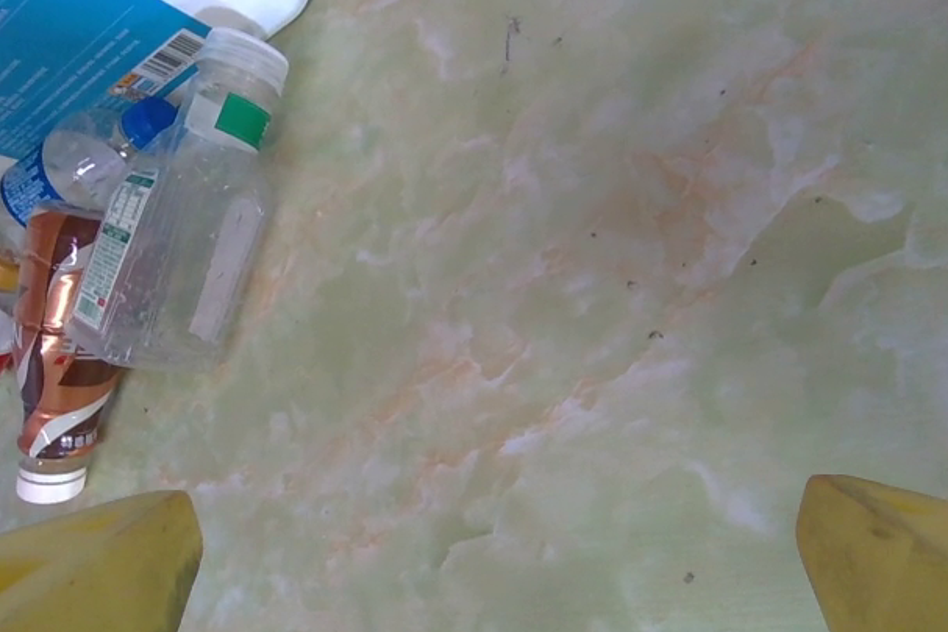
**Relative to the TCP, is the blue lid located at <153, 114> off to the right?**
nope

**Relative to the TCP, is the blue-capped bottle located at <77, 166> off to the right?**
nope

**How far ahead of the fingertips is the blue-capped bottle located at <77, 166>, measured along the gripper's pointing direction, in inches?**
Approx. 10.6 inches.

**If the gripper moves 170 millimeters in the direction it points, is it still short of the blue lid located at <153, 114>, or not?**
yep

